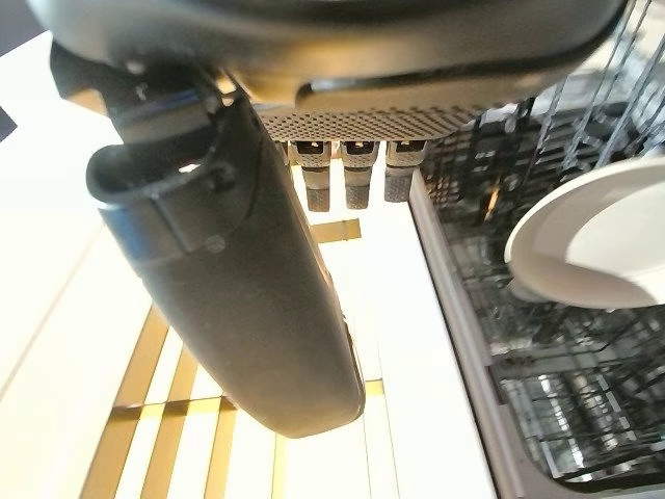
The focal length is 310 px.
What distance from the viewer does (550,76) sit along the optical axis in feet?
0.162

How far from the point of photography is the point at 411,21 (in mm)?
40

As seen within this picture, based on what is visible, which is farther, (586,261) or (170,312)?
(586,261)

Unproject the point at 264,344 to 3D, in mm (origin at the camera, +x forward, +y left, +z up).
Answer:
(64, 14, -17)

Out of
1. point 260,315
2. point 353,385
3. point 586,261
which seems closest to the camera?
point 260,315

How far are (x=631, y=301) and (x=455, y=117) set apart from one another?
1.394 ft

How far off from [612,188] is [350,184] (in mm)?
271

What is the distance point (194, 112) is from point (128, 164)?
1.4 cm

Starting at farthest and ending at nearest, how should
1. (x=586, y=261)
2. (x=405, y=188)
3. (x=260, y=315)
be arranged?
(x=586, y=261), (x=405, y=188), (x=260, y=315)

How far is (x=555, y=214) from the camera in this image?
0.312 meters

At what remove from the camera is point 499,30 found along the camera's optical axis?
0.042m

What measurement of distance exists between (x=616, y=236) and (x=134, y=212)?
420mm

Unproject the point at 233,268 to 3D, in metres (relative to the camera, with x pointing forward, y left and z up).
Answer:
(0.054, 0.017, -0.001)

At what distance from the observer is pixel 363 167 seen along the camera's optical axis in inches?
5.89

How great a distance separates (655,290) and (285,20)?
0.468 meters

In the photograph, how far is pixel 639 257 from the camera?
1.076 ft

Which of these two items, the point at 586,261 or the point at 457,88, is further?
the point at 586,261

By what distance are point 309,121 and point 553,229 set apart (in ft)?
1.137

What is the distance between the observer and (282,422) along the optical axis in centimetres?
8.1

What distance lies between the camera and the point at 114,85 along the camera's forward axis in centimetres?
4.6

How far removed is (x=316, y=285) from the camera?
0.066 m

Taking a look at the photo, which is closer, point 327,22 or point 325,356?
point 327,22

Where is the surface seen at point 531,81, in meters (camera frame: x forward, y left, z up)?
(0.050, -0.032, 0.028)
